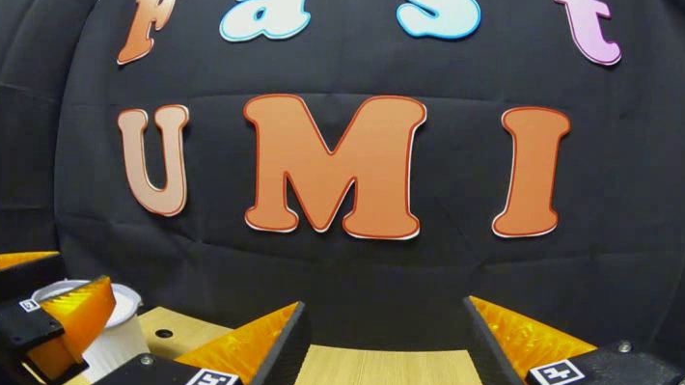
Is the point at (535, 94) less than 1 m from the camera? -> yes
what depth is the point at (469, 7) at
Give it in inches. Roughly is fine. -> about 20 in
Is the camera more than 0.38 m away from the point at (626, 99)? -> yes
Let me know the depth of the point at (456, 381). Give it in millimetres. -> about 573 mm
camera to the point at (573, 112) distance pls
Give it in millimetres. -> about 522 mm
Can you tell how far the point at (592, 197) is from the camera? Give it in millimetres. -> about 547 mm
